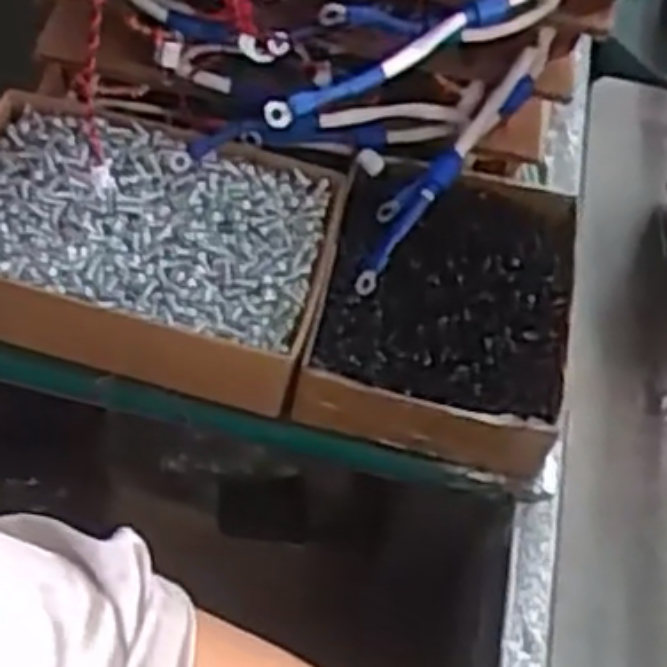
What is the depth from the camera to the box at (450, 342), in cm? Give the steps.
Edges: (485, 177), (411, 453)
Actual size across the view ≈ 15.5 cm
Size in the image = √((485 - 411)² + (453 - 177)²) = 286 px
Focal length ≈ 1120 px
Distance = focal length · actual size / size in the image = 1120 · 15.5 / 286 = 60.7 cm
